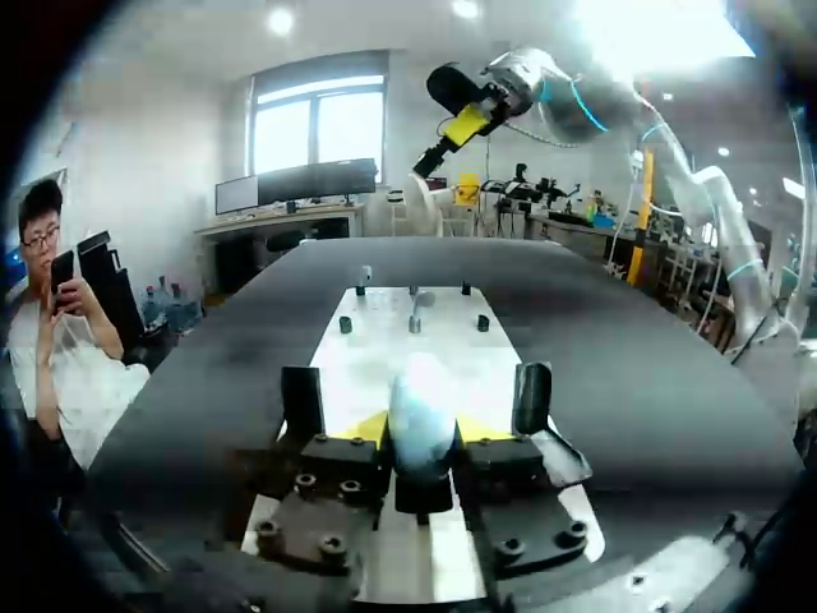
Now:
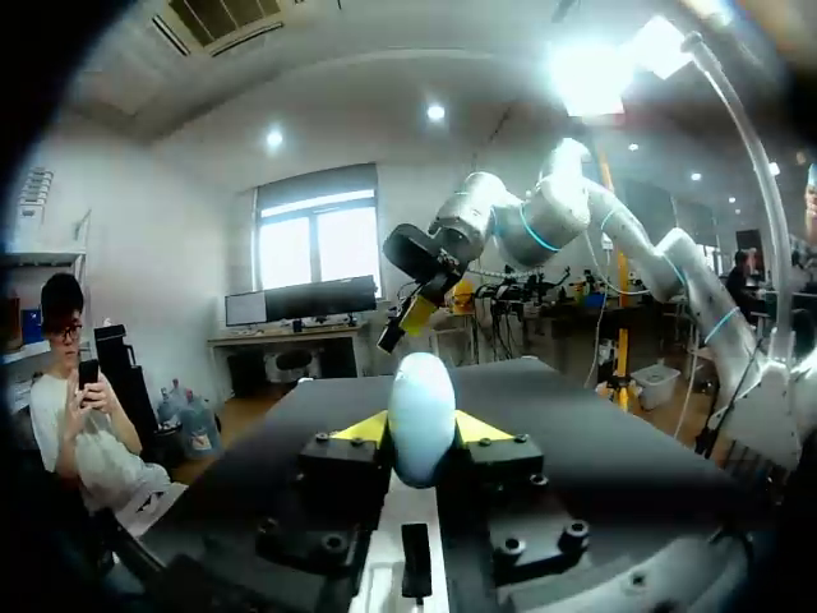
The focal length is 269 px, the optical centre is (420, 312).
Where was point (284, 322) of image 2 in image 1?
[277, 205]
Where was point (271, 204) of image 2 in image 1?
[269, 90]
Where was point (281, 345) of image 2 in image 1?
[273, 227]
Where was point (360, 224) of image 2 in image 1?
[366, 108]
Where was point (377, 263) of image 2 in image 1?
[379, 146]
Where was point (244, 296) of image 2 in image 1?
[235, 183]
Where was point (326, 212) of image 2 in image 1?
[329, 96]
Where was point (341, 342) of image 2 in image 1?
[337, 221]
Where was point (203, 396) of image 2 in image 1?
[190, 288]
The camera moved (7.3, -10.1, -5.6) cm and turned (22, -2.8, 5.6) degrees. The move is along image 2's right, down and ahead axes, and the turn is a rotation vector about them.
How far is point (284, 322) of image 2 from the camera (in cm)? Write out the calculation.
In image 1: (277, 205)
Lens distortion: too large to triangulate
Depth: about 241.7 cm
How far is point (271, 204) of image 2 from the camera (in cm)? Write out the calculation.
In image 1: (269, 90)
Lens distortion: too large to triangulate
Depth: about 269.2 cm
